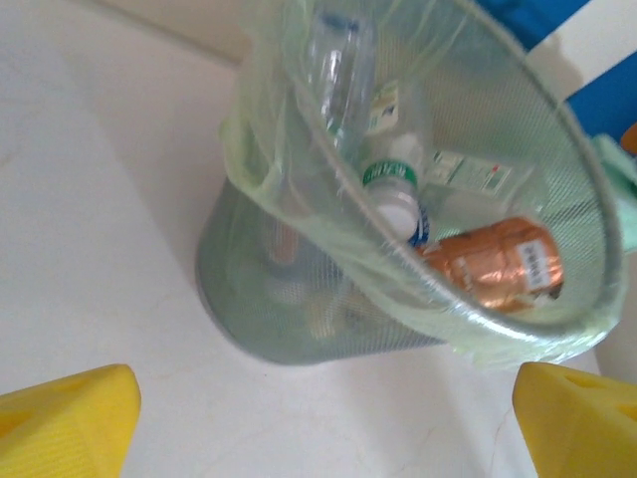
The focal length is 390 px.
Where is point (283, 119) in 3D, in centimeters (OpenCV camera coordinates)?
(-1.5, -5.0, 16.6)

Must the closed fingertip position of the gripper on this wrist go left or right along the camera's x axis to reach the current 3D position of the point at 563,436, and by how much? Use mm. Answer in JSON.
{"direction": "right", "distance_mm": 46}

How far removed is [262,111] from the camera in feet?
0.60

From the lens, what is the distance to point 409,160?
293 millimetres

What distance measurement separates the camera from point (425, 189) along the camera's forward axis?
1.122 ft

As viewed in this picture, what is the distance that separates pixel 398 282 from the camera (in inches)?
6.81

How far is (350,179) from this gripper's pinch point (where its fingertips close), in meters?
0.09

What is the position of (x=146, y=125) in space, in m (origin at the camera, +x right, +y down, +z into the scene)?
(-0.196, -0.128, 0.442)

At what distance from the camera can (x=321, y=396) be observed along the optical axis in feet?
1.36

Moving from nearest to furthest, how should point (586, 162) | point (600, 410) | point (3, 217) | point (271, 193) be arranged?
point (600, 410) → point (271, 193) → point (586, 162) → point (3, 217)

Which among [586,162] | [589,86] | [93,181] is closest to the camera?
[586,162]

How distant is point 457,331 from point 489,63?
9.87 inches

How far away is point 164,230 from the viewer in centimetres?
40.4

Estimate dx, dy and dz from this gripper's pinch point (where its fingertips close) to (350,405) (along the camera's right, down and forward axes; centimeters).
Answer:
(3.3, 14.9, 33.5)

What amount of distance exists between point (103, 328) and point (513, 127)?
15.67 inches

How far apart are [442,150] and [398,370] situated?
10.54 inches

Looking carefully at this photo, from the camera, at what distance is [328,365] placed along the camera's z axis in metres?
0.43

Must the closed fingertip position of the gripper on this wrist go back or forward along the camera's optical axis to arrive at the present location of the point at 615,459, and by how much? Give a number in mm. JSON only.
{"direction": "back", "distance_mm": 31}

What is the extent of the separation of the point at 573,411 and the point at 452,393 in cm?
47.9

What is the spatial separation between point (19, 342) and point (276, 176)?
0.922ft

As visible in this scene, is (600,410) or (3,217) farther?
(3,217)

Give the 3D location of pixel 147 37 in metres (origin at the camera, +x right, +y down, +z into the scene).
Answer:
(-0.218, -0.256, 0.493)

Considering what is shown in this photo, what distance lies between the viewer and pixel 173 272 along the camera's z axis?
0.39m

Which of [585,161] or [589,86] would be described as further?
[589,86]

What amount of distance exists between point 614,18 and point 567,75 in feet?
0.29

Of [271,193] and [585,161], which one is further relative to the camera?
[585,161]

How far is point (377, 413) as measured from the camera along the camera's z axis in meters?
0.44
